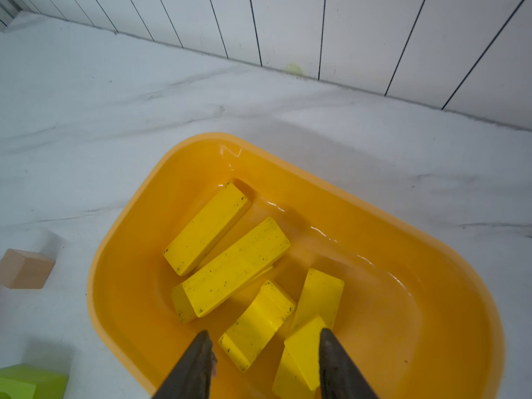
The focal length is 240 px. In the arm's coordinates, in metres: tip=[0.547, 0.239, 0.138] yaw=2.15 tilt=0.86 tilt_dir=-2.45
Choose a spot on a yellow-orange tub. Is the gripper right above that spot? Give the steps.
Yellow-orange tub: at (444, 308)
Where the gripper would land: (279, 329)
Offset right in the image ≈ 0.112 m
Offset up in the image ≈ 0.014 m
Image right, in the arm's axes = (cos(yaw), sin(yaw)) = (cos(2.15), sin(2.15)) = (-0.547, 0.837)
Image up, in the arm's axes = (-sin(yaw), cos(yaw)) = (-0.837, -0.547)
Move = offset right × image right + offset up × image up = 0.112 × (-0.547, 0.837) + 0.014 × (-0.837, -0.547) = (-0.073, 0.086) m
Target = tip + move = (0.547, 0.239) + (-0.073, 0.086) = (0.474, 0.325) m
Distance to move = √((-0.073)² + 0.086²) = 0.113 m
Lined up (within 0.02 m)? 0.113 ≥ 0.02, so no
